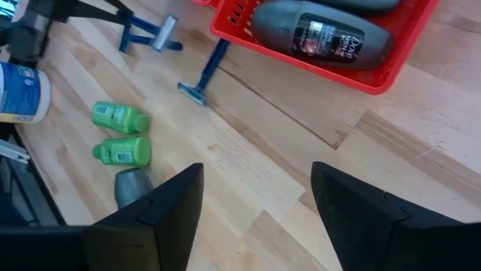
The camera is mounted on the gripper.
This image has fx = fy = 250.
Q1. Reading the camera's view from left to right, is the gripper reached after the green bottle located at column 121, row 117?
A) no
B) yes
A1. B

Q2. Which way, rightward or leftward in the camera's view, must the grey rounded bottle located at column 308, row 30 be slid to knock into the green bottle located at column 121, row 117?
A) leftward
B) rightward
A2. A

Q3. Reading the image from its top edge downward, does the grey rounded bottle located at column 308, row 30 come after the green bottle located at column 121, row 117?
A) no
B) yes
A3. A

